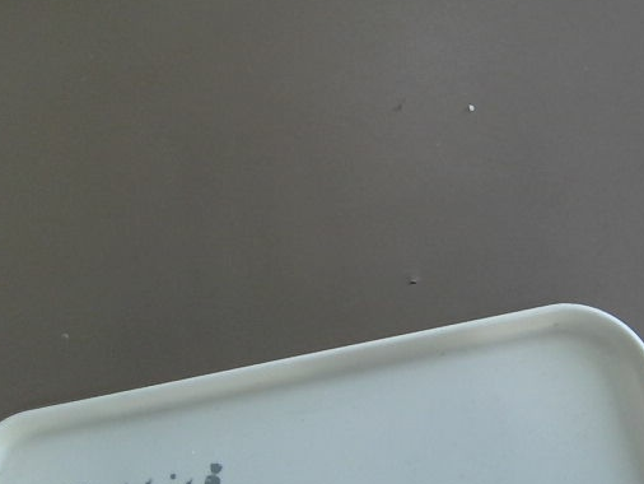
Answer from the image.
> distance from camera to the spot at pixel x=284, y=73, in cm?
32.7 centimetres
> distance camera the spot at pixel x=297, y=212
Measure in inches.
11.8 inches
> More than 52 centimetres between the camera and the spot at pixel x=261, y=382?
No
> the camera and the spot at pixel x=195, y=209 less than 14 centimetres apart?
No
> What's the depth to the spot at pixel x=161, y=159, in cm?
32.2 centimetres
